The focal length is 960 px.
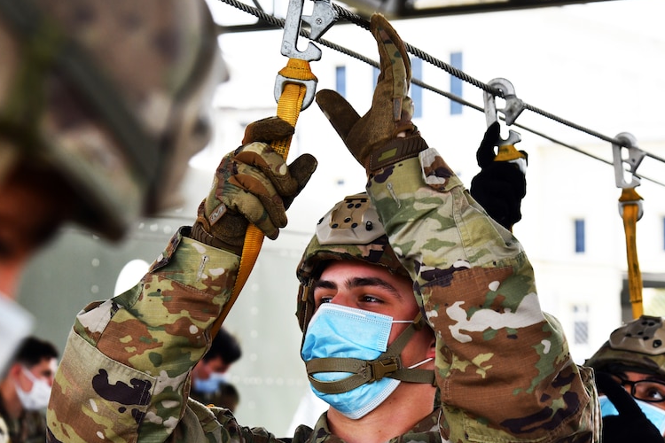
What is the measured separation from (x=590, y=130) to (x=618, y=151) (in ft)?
0.43

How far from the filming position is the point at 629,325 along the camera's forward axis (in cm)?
367

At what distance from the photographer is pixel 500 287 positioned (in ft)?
7.36

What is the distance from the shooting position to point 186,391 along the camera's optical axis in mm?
2392

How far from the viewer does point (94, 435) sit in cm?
229

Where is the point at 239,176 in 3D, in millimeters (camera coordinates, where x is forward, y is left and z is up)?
(2267, 217, 105)

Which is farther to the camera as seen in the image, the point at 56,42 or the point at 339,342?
the point at 339,342

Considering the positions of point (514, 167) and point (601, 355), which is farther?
point (601, 355)

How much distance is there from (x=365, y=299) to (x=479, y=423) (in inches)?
24.6

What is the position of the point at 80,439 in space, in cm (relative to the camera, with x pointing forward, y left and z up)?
(231, 60, -52)

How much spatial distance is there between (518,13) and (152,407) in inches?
1037

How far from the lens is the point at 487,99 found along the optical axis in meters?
2.90

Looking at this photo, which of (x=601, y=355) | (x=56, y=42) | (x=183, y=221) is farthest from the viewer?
(x=183, y=221)

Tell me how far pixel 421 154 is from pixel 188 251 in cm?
62

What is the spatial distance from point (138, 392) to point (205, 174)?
449cm

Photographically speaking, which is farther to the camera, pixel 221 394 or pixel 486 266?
pixel 221 394

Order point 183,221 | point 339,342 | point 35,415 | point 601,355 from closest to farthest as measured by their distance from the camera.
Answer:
point 339,342 < point 601,355 < point 35,415 < point 183,221

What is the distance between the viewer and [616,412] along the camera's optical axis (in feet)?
10.7

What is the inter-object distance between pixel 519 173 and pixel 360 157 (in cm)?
59

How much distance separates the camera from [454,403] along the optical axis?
89.5 inches

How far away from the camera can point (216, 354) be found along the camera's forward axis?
254 inches

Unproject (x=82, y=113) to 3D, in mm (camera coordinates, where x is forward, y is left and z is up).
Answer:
(708, 181, 78)

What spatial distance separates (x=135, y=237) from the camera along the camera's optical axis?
5997mm
